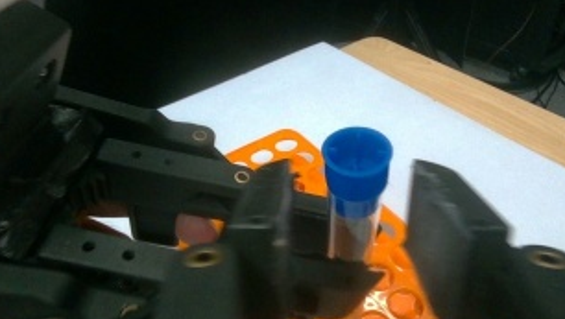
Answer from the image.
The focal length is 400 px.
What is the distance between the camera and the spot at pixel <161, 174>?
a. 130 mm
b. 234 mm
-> a
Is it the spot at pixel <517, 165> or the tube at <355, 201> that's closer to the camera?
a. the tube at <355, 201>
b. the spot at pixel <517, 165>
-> a
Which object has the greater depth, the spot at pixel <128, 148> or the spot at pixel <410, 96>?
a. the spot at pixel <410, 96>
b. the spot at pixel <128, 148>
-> a
